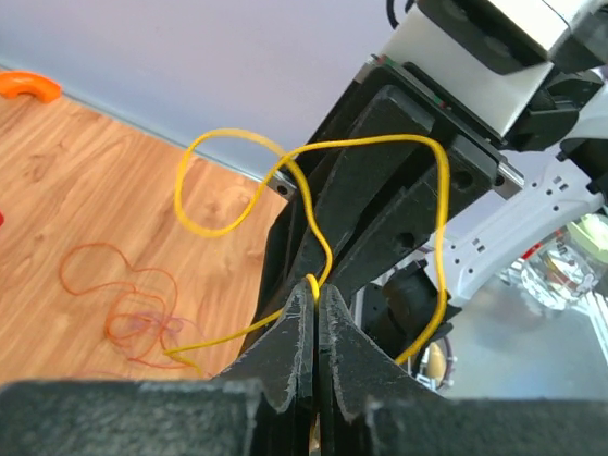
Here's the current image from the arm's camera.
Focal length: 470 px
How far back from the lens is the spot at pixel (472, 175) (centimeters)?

approximately 16.8 centimeters

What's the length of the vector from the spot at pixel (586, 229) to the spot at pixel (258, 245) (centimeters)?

approximately 56.4 centimeters

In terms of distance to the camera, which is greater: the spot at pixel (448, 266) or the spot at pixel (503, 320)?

the spot at pixel (503, 320)

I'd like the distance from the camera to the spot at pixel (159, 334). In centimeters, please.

approximately 53.3 centimeters

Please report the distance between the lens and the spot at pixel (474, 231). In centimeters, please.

approximately 53.1 centimeters

